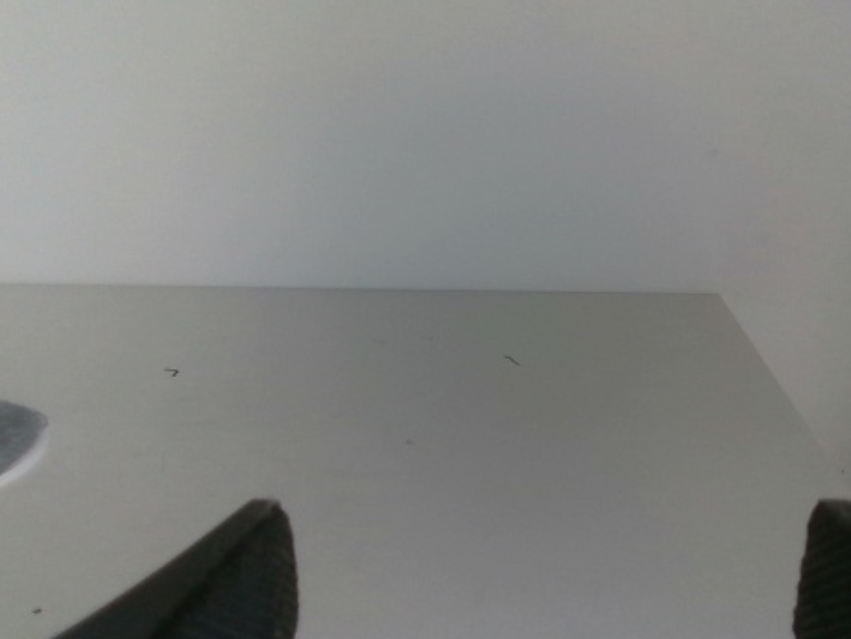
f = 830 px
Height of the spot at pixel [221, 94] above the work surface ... 13.9 cm
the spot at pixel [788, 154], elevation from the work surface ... 11.6 cm
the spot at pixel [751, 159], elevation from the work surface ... 11.1 cm
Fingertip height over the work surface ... 18.5 cm
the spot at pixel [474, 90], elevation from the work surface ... 15.2 cm
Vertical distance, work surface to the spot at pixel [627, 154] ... 11.0 cm
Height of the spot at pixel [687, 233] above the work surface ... 4.9 cm
